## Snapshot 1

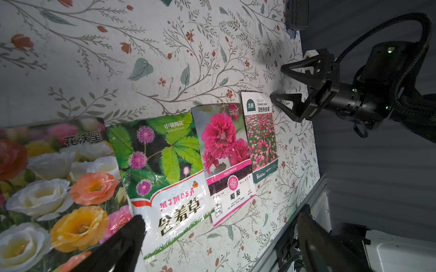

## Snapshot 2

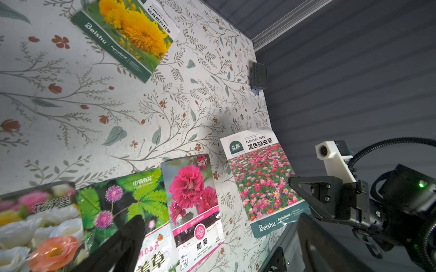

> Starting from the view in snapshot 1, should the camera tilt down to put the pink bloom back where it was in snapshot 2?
no
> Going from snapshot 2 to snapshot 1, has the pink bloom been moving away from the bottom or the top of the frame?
the bottom
